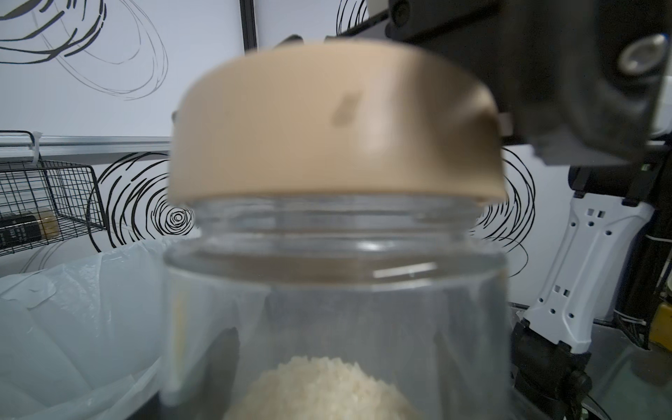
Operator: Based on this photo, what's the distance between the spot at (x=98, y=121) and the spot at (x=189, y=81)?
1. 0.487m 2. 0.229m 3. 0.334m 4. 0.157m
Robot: 2. 0.229m
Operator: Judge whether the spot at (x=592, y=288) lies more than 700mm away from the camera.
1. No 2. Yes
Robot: 1. No
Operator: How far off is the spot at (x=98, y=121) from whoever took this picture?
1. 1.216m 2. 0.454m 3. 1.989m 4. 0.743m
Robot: 2. 0.454m
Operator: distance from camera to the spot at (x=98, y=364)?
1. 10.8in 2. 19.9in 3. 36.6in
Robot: 1. 10.8in
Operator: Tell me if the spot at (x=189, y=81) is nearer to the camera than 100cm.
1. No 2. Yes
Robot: 2. Yes
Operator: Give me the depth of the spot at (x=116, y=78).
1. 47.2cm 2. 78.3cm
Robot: 1. 47.2cm
